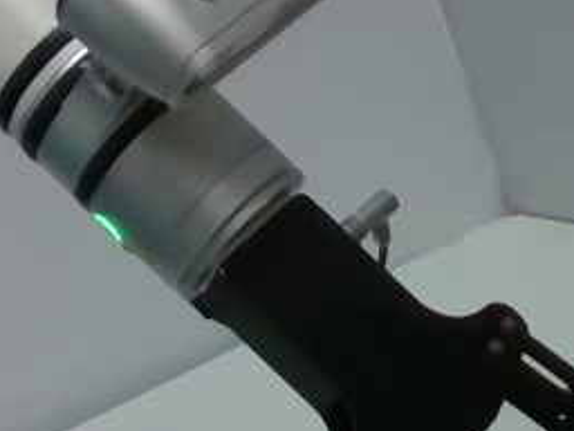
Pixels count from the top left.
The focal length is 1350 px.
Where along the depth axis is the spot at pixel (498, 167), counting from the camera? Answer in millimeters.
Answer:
About 986 mm.
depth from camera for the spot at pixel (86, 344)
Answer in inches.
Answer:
36.2 in.
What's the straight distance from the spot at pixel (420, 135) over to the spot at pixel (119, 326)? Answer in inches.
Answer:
Straight line: 9.9 in.
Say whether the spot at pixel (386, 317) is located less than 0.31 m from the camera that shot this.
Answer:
No.
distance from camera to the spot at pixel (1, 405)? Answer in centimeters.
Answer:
90.7 cm.
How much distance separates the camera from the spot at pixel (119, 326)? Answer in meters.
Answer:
It's 0.924 m away.
